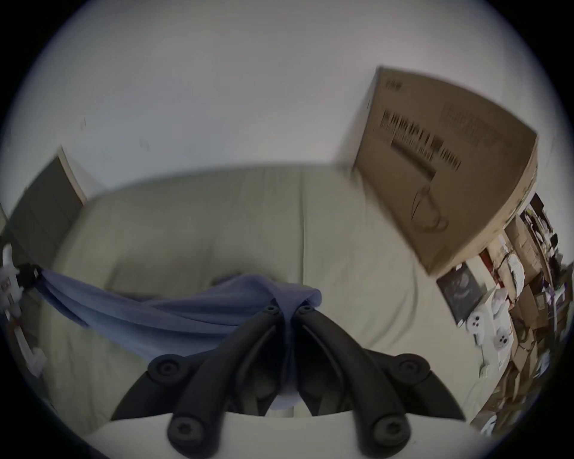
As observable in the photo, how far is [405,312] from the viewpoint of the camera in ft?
0.949

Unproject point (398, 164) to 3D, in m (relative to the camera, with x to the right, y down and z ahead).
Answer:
(0.372, -0.220, 0.462)

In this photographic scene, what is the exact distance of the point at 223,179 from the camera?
551 millimetres

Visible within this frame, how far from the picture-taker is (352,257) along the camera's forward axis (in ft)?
1.243

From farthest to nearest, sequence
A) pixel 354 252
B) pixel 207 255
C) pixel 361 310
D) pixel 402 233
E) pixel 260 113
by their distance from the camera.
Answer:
pixel 260 113
pixel 402 233
pixel 354 252
pixel 207 255
pixel 361 310

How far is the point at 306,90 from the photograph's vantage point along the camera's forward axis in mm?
461

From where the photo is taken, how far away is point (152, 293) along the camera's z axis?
27.4 cm

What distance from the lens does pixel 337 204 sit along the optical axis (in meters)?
0.502

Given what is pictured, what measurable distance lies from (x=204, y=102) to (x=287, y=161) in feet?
1.319

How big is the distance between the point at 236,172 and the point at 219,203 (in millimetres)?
181

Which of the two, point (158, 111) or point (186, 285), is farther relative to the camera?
point (158, 111)

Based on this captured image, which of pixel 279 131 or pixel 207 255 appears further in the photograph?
pixel 279 131

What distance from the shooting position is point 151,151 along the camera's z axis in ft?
1.638

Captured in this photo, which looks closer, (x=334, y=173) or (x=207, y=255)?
(x=207, y=255)

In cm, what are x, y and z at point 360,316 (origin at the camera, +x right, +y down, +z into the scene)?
(14.6, 17.1, 28.8)

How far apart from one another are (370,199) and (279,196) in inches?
12.39

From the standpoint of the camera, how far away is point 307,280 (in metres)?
0.334

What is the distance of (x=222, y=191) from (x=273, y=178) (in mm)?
180

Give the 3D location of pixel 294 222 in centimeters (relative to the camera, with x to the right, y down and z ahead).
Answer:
(1.8, -1.8, 43.6)

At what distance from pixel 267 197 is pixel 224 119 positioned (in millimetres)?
340

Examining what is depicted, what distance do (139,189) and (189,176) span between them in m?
0.234

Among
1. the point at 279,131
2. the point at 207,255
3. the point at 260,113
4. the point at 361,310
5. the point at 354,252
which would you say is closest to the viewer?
the point at 361,310

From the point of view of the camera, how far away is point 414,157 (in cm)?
38.7
